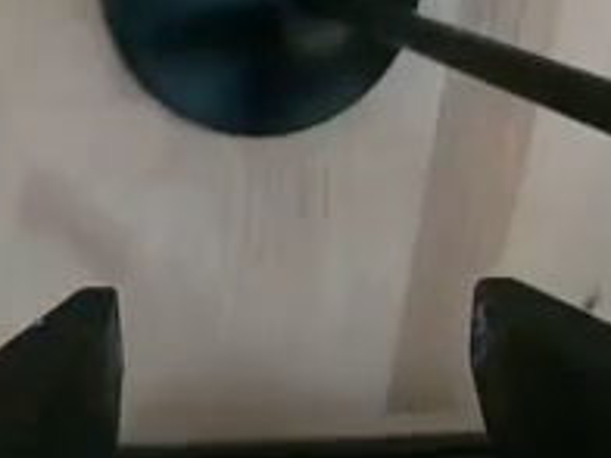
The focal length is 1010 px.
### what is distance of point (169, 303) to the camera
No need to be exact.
23 centimeters

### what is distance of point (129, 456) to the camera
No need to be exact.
23 centimeters

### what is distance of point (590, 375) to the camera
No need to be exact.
8 centimeters

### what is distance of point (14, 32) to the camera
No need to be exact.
19 centimeters

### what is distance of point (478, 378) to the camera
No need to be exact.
11 centimeters

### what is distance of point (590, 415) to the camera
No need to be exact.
8 centimeters

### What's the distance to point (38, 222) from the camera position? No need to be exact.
21 centimeters

